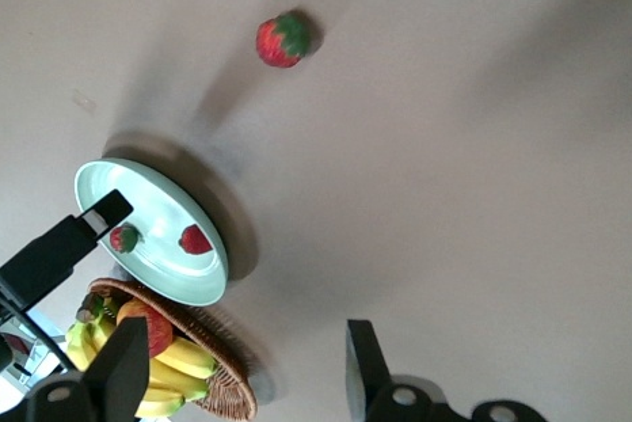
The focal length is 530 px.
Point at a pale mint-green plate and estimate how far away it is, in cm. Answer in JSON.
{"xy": [179, 276], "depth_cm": 58.3}
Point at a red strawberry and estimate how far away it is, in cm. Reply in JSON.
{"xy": [282, 35], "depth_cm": 31.2}
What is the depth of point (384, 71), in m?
0.318
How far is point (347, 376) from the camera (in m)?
0.149
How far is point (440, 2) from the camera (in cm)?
27.6
